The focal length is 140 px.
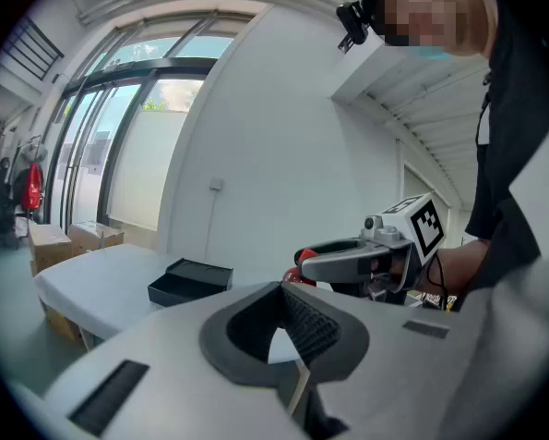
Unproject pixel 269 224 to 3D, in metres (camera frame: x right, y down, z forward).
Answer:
(-0.035, 0.032, 1.054)

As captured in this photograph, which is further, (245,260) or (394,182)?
(394,182)

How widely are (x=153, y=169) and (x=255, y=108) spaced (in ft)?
3.80

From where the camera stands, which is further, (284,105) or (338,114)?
(338,114)

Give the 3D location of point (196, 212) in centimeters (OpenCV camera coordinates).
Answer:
(-56.5, -5.4, 92.8)

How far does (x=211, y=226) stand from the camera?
959 millimetres

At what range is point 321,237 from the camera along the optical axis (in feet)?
3.81

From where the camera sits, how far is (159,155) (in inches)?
43.61

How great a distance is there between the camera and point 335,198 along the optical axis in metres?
1.17

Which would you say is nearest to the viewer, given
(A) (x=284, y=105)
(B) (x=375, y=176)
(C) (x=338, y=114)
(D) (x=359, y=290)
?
(D) (x=359, y=290)

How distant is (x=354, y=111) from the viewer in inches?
46.36

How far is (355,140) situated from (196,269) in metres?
1.70

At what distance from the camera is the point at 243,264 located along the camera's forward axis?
102.6 cm

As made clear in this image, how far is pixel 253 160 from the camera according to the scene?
0.99 metres

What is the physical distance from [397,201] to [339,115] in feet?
4.08

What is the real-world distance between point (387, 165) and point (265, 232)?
1618 millimetres

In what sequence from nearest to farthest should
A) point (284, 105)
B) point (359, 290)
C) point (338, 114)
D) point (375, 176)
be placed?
point (359, 290) → point (284, 105) → point (338, 114) → point (375, 176)

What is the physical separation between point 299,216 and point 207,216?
70.3 cm

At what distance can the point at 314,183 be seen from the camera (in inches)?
43.88

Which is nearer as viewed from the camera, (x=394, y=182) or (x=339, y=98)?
(x=339, y=98)

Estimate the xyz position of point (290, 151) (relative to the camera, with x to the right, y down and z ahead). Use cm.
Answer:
(12.7, -55.7, 104.8)

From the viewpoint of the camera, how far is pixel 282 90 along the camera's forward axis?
3.246ft

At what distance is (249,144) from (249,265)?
930 millimetres
